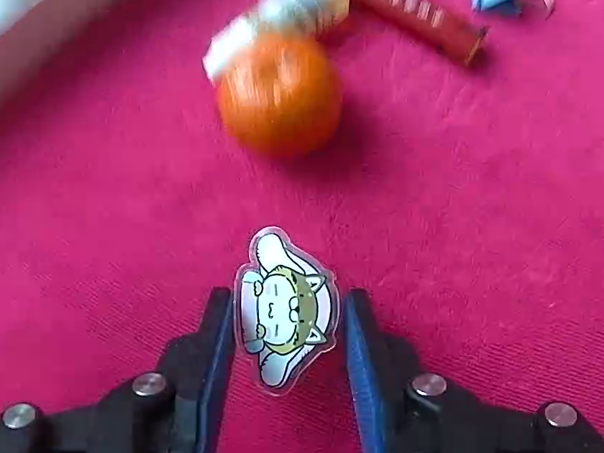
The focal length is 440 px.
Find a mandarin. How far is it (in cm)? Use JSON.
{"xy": [280, 95], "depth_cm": 12.0}
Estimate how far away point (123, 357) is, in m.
0.134
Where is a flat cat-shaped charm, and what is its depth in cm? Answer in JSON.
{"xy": [285, 319], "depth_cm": 11.6}
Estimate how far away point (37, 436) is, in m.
0.059
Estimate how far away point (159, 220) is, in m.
0.148
